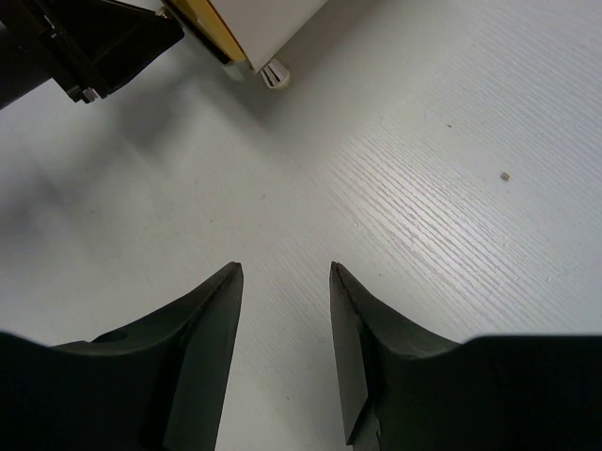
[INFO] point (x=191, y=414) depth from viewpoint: 8.3 centimetres.
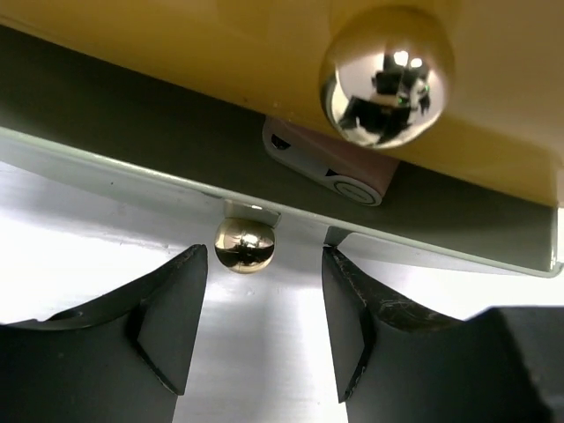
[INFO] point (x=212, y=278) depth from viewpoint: 18.2 centimetres.
